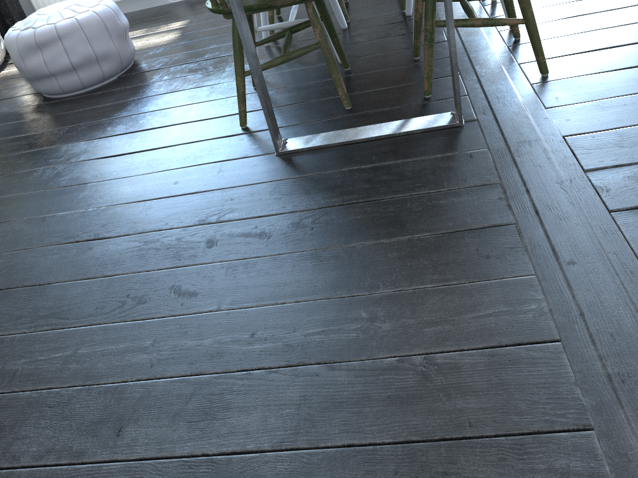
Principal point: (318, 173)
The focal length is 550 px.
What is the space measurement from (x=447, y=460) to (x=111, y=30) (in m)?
2.56

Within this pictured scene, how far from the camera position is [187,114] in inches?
89.6

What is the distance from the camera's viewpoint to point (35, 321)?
4.60ft

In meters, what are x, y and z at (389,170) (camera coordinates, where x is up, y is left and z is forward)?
(0.01, -0.21, 1.61)

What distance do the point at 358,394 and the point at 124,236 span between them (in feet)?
3.01

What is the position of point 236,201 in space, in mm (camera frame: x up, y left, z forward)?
(-85, 249, 1655)

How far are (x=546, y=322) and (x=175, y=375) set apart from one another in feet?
2.50

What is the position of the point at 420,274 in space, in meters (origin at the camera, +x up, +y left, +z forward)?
(-0.23, -0.23, 1.24)

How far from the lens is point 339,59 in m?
2.35

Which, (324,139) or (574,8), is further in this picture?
(574,8)

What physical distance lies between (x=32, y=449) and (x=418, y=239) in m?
0.93

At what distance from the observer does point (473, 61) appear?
2084mm

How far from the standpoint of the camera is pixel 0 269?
5.34ft

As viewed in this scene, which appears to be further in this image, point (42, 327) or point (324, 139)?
point (324, 139)

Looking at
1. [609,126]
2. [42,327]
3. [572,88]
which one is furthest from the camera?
[572,88]

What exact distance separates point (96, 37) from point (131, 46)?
0.87ft

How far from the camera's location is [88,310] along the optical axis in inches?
54.7

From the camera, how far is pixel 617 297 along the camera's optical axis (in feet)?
3.50

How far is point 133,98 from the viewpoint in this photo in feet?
8.44

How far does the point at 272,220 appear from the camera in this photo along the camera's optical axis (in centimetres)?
154

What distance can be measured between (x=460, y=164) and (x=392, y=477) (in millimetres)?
898

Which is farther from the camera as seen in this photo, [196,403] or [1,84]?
[1,84]

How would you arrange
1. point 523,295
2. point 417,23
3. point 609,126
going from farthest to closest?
point 417,23, point 609,126, point 523,295
